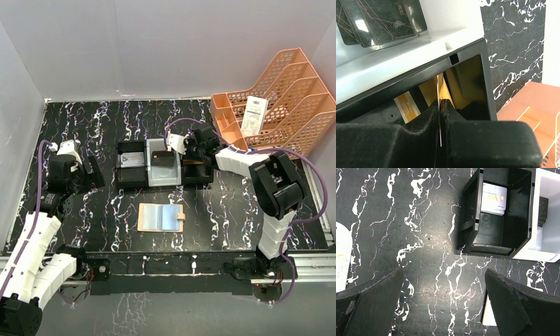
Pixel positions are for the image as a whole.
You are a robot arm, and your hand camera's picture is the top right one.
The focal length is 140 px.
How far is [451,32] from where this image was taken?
9.9 centimetres

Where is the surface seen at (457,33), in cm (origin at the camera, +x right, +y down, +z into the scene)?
(0.7, -3.5, 9.4)

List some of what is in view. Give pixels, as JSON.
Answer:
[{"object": "gold card", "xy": [439, 87]}]

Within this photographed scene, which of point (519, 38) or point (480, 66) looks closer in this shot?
point (480, 66)

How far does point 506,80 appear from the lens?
27.5 cm

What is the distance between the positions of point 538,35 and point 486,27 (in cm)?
17.1

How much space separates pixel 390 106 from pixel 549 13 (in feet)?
1.240

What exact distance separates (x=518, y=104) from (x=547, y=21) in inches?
8.06

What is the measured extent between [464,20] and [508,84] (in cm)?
21.9

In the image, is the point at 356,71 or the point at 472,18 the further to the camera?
the point at 472,18

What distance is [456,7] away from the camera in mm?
103

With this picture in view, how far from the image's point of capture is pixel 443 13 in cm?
11.6

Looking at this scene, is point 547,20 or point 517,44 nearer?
point 517,44

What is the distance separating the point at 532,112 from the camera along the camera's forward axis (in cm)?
26.2

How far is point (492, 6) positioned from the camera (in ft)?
0.689

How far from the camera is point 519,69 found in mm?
293

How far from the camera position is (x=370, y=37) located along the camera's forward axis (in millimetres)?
121

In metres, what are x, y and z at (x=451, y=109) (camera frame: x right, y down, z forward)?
(0.002, 0.018, 0.107)
